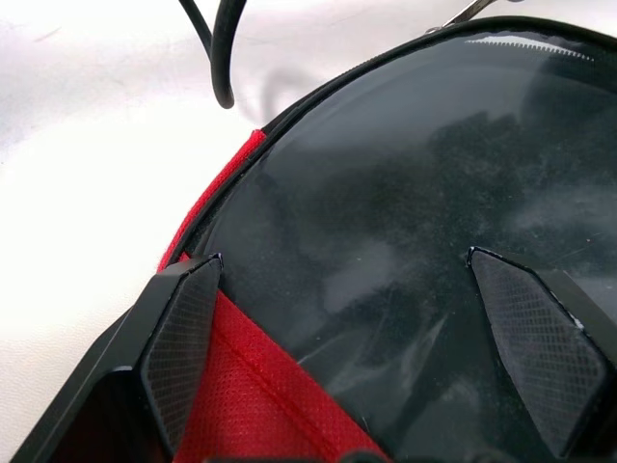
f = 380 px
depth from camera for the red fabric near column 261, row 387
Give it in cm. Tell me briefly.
The distance between the lens and the red fabric near column 261, row 387 is 9 cm.
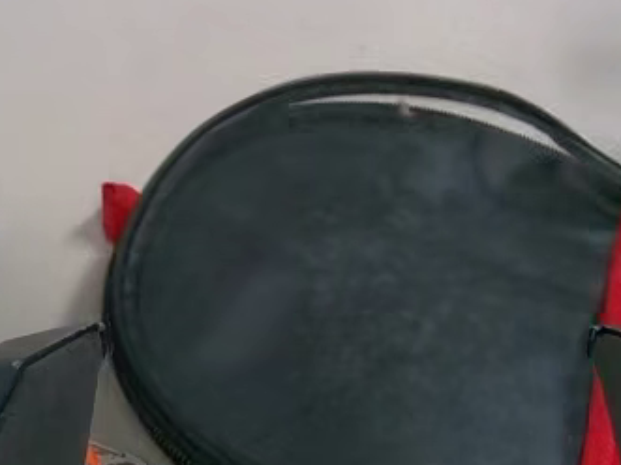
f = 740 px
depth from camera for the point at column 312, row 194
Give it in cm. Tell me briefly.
The distance between the lens and the point at column 312, row 194 is 26 cm.
